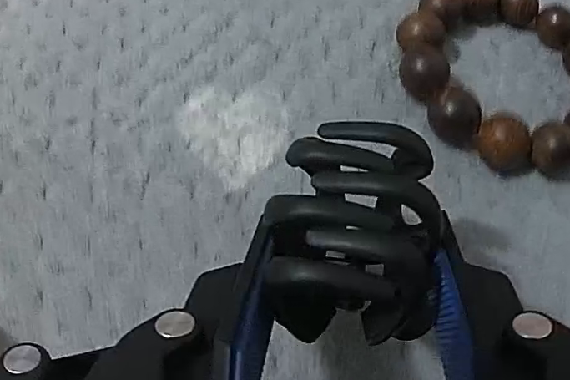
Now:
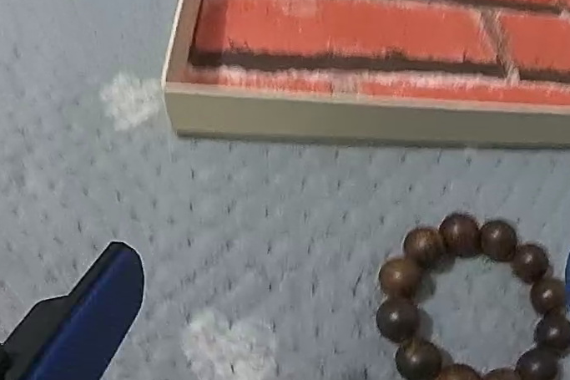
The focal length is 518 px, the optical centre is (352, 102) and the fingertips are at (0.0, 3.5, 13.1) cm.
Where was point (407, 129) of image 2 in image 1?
out of view
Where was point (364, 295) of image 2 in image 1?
[382, 60]
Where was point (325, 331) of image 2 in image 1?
[343, 95]
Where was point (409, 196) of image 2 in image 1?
out of view
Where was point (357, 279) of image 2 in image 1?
[372, 44]
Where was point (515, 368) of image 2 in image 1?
[564, 122]
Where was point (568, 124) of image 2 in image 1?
out of view
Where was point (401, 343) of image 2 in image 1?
[431, 97]
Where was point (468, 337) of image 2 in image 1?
[504, 99]
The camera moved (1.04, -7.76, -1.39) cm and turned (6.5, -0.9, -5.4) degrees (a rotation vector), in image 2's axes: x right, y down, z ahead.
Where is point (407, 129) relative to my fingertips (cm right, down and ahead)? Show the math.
Match in image 1: out of view, so can't triangulate
Estimated depth ~ 26.7 cm
Right of the camera = (x - centre x) * depth / focal length = (407 - 352) * 26.7 / 518 = 2.8 cm
Down from the camera = (y - centre y) * depth / focal length = (129 - 102) * 26.7 / 518 = 1.4 cm
Offset = (right, down, depth) - fingertips = (2.8, 1.4, 26.7) - (0.0, 3.5, 13.1) = (2.8, -2.1, 13.6) cm
Between the fingers? no
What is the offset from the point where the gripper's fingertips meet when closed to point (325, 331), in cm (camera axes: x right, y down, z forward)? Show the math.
Match in image 1: (343, 95)
Lens distortion: too large to triangulate
Estimated depth ~ 20.3 cm
Right of the camera ~ -1.1 cm
Down from the camera ~ 9.7 cm
Offset = (right, down, depth) - fingertips = (-1.1, 9.7, 20.3) - (0.0, 3.5, 13.1) = (-1.1, 6.2, 7.2) cm
Between the fingers? no
